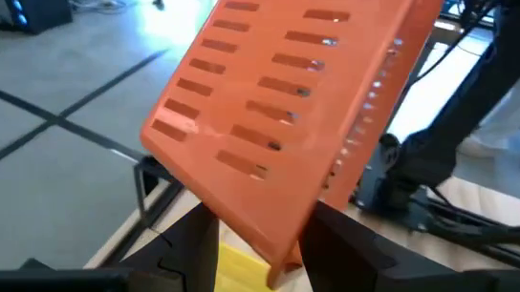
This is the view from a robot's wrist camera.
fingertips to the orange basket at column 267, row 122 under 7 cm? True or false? true
